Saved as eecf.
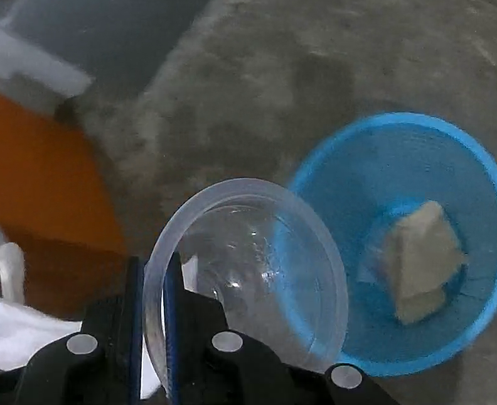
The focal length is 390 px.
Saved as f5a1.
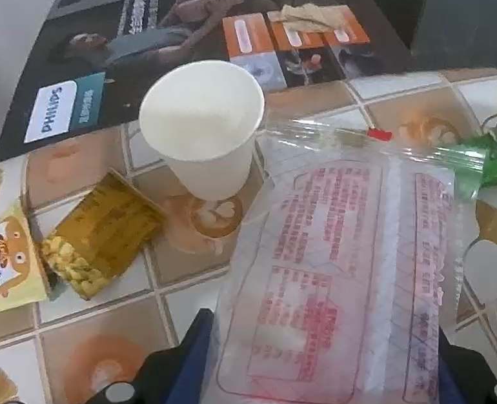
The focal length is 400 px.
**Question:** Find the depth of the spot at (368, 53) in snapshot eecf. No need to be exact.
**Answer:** I'd estimate 65 cm.

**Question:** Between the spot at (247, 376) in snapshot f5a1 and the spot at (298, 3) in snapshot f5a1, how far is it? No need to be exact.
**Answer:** Just about 55 cm.

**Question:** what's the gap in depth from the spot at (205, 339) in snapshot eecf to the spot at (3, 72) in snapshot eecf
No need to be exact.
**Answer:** Estimated 79 cm.

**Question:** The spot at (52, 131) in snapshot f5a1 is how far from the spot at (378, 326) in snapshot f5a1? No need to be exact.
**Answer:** About 43 cm, straight-line.

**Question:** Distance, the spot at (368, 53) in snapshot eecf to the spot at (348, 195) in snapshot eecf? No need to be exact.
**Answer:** About 33 cm, straight-line.

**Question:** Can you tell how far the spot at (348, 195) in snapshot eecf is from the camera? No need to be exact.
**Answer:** Approximately 47 cm.

